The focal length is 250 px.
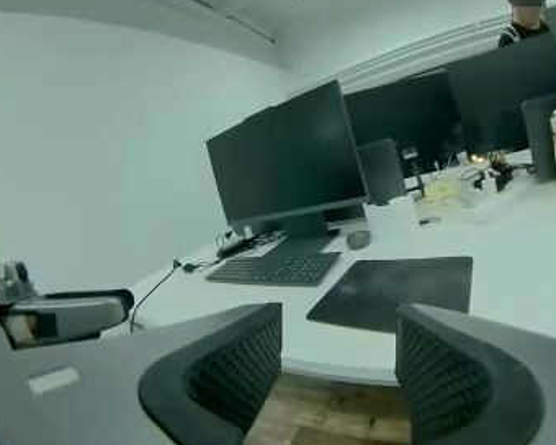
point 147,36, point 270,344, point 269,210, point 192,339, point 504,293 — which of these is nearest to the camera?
point 192,339

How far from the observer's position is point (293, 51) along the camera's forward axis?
3.408 m

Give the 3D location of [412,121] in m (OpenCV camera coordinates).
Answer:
(0.518, -0.389, 0.810)

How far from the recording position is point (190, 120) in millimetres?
2157

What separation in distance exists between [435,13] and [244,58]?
2597 mm

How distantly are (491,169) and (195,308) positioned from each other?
1156mm

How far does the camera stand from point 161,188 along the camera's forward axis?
1892 mm

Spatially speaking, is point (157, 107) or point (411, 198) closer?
point (411, 198)

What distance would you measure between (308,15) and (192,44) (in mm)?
2067

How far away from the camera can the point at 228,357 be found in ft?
0.249

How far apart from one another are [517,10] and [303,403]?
2.088 m

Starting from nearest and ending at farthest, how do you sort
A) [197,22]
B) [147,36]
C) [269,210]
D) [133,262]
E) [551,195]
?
[551,195] < [269,210] < [133,262] < [147,36] < [197,22]

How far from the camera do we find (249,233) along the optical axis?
1.133 meters

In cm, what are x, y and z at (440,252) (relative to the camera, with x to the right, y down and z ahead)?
(32.1, 7.0, 42.7)

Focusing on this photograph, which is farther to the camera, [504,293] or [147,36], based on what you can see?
[147,36]

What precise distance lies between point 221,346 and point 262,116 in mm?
706

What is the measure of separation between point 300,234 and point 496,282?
1.990ft

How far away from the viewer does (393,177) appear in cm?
69.5

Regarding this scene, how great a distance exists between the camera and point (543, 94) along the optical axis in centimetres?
43.5

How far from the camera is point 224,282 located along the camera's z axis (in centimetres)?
71.3

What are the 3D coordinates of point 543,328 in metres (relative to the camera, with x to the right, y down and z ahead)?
(0.286, 0.135, 0.172)

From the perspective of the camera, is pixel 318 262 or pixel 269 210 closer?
pixel 318 262

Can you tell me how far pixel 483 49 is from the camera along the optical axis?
74.58 inches
